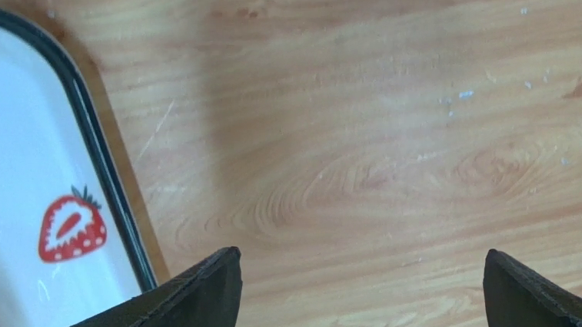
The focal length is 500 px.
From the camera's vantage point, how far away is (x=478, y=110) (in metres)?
0.272

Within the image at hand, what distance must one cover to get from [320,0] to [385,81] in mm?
52

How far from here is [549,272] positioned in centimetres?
30.2

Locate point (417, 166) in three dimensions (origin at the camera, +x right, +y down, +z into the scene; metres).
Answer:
(0.072, 0.001, 0.277)

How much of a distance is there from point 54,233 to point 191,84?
100 mm

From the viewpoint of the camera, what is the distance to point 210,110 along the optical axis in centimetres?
26.0

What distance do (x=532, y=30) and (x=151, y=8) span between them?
19.7cm

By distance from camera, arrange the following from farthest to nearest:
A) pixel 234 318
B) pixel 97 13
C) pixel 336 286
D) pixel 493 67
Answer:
1. pixel 336 286
2. pixel 493 67
3. pixel 97 13
4. pixel 234 318

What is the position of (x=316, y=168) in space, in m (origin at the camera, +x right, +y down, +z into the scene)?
(0.015, 0.003, 0.272)

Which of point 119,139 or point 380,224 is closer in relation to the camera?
point 119,139

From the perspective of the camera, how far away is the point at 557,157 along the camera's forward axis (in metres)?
0.283

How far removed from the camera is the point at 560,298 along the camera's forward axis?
95 mm

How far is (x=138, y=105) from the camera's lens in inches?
10.11

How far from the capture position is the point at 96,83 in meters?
0.253

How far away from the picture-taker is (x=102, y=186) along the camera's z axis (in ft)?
0.816

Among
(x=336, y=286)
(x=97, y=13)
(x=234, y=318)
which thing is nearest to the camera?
(x=234, y=318)

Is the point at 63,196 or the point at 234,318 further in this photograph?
the point at 63,196

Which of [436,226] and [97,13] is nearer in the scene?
[97,13]

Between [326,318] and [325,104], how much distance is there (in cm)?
12.7

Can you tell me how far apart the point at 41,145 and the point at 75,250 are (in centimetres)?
5.4

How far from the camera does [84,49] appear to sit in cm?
24.9

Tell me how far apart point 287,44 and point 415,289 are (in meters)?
0.161

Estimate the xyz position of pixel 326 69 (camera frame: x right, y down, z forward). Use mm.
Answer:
(19, -48, 260)
